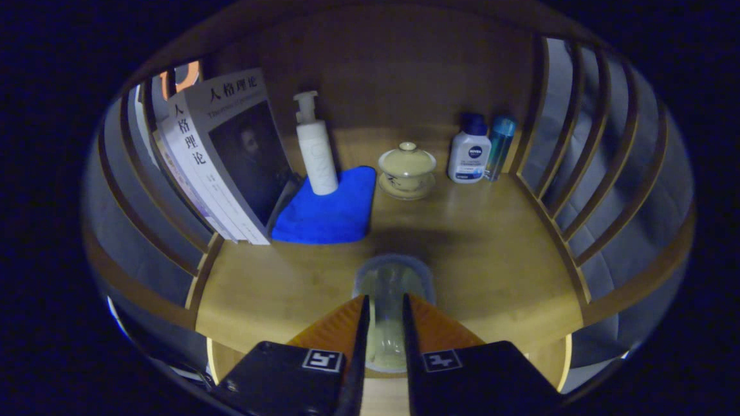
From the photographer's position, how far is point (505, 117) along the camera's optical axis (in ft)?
0.782

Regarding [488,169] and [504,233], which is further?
[488,169]

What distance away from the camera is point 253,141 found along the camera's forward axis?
23.7cm

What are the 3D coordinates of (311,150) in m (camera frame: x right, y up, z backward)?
(-0.086, 0.095, -0.278)

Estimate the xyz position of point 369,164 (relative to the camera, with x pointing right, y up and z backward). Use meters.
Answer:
(-0.003, 0.085, -0.348)

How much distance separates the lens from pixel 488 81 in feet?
0.681

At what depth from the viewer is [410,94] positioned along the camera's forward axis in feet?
0.808

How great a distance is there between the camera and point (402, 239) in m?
0.254

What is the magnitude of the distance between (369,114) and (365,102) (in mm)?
22

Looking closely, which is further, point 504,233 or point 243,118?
point 504,233

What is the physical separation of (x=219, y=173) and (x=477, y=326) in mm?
327

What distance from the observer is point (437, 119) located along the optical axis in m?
0.273

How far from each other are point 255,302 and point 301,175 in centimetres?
26.1

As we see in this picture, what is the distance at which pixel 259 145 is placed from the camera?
25.4 centimetres

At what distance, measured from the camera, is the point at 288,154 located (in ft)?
1.104

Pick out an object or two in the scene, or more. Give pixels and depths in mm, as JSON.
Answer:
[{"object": "tabletop", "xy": [488, 257], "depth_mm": 215}]

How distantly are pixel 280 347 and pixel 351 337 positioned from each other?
38 mm

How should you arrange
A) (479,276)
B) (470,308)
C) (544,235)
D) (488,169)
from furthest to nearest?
(488,169), (544,235), (479,276), (470,308)
